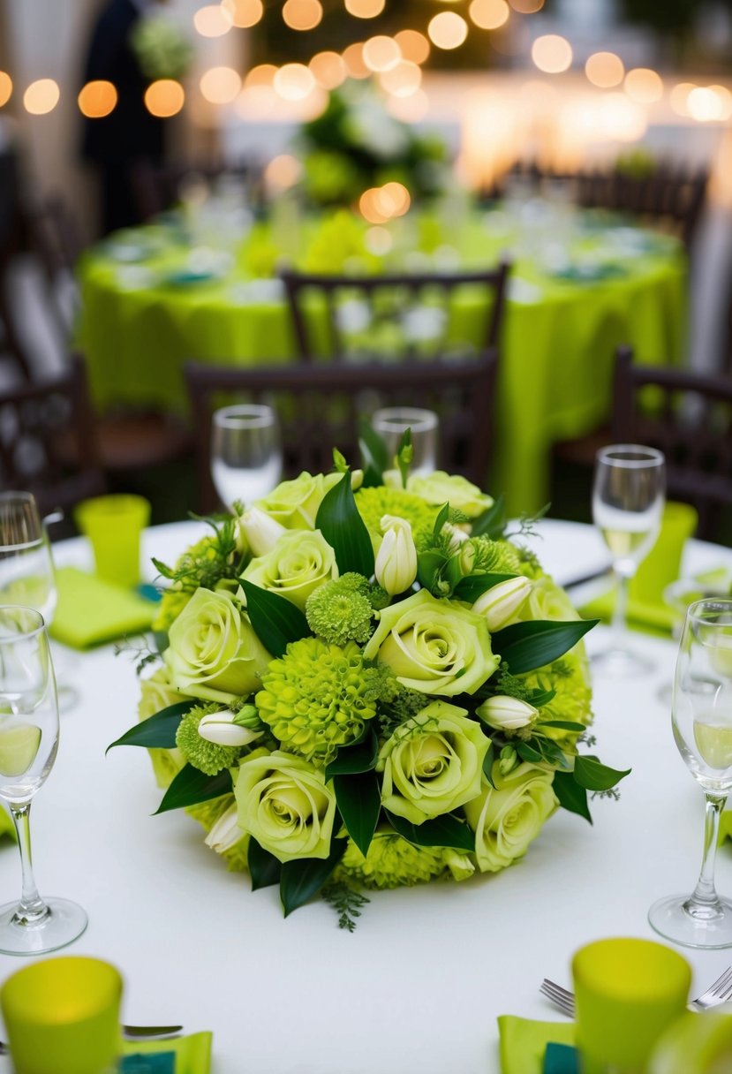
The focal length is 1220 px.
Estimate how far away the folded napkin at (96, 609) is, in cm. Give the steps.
Edges: (54, 609), (155, 609)
Actual size ≈ 11.9 cm
Apparent size = 155 - 54 = 101 px
Distance from the camera = focal length × actual size / apparent size = 1220 × 11.9 / 101 = 143.7 cm
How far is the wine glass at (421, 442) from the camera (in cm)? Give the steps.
Edges: (412, 407), (412, 473)
Actual size ≈ 7.8 cm
Apparent size = 473 - 407 = 66 px
Distance from the camera = focal length × actual size / apparent size = 1220 × 7.8 / 66 = 144.2 cm
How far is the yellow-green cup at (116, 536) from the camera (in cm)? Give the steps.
Edges: (123, 494), (124, 588)
Actual size ≈ 11.9 cm
Apparent size = √((124 - 123)² + (588 - 494)²) = 94 px
Distance from the camera = focal length × actual size / apparent size = 1220 × 11.9 / 94 = 154.4 cm
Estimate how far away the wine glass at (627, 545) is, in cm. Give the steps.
Edges: (629, 444), (626, 676)
Actual size ≈ 25.7 cm
Apparent size = √((629 - 626)² + (676 - 444)²) = 232 px
Distance from the camera = focal length × actual size / apparent size = 1220 × 25.7 / 232 = 135.1 cm
